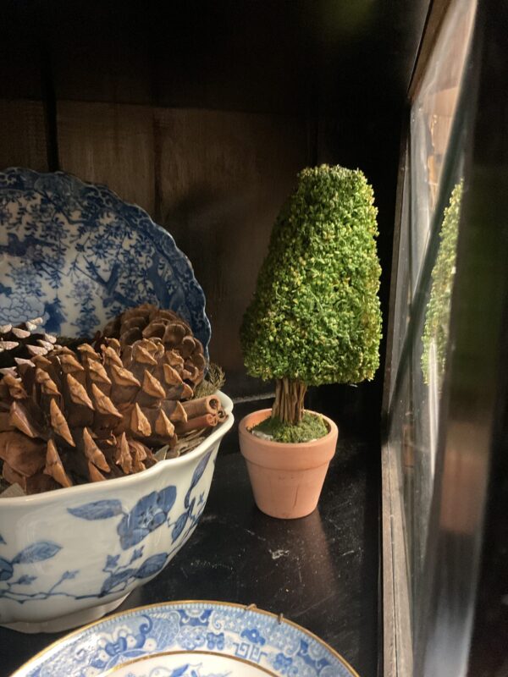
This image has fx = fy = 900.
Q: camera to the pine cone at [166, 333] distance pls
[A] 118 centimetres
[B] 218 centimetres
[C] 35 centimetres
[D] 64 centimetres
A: [D]
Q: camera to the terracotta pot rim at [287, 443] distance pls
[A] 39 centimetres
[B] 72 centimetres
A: [B]
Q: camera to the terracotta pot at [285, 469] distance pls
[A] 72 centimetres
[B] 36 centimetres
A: [A]
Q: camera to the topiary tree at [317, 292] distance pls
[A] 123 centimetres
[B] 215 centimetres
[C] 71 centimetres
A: [C]
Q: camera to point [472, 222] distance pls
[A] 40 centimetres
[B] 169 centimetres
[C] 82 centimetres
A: [A]
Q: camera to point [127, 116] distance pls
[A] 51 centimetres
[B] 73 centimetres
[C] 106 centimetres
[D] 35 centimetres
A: [B]
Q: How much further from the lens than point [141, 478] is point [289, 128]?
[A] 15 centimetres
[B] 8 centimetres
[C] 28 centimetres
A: [C]
